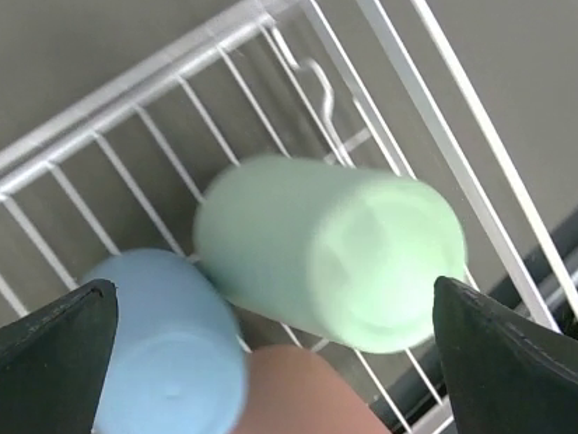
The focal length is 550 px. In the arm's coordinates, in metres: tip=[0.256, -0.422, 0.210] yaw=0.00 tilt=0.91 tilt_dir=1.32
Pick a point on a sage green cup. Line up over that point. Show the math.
Sage green cup: pixel (332, 249)
Where the gripper would land: (196, 260)
Gap right in the picture ≈ 0.025 m
Gap up in the picture ≈ 0.011 m
Picture right, in the arm's axes = (cos(yaw), sin(yaw)) = (cos(0.00), sin(0.00)) = (1.000, 0.000)
Picture up, in the arm's axes = (-sin(yaw), cos(yaw)) = (0.000, 1.000)
Move = gap right × picture right + gap up × picture up = 0.025 × (1.000, 0.000) + 0.011 × (0.000, 1.000) = (0.025, 0.011) m
New position = tip + move = (0.256, -0.422) + (0.025, 0.011) = (0.281, -0.411) m
Length of the move = √(0.025² + 0.011²) = 0.027 m
Lined up to begin with (within 0.02 m)? 0.027 ≥ 0.02, so no
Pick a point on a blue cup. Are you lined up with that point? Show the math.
Blue cup: pixel (172, 399)
Where the gripper would land: (196, 260)
Gap right in the picture ≈ -0.022 m
Gap up in the picture ≈ -0.040 m
Picture right, in the arm's axes = (cos(yaw), sin(yaw)) = (cos(0.00), sin(0.00)) = (1.000, 0.000)
Picture up, in the arm's axes = (-sin(yaw), cos(yaw)) = (0.000, 1.000)
Move = gap right × picture right + gap up × picture up = -0.022 × (1.000, 0.000) + (-0.040) × (0.000, 1.000) = (-0.022, -0.040) m
New position = tip + move = (0.256, -0.422) + (-0.022, -0.040) = (0.234, -0.462) m
Length of the move = √((-0.022)² + (-0.040)²) = 0.046 m
Lined up (within 0.02 m)? 0.046 ≥ 0.02, so no
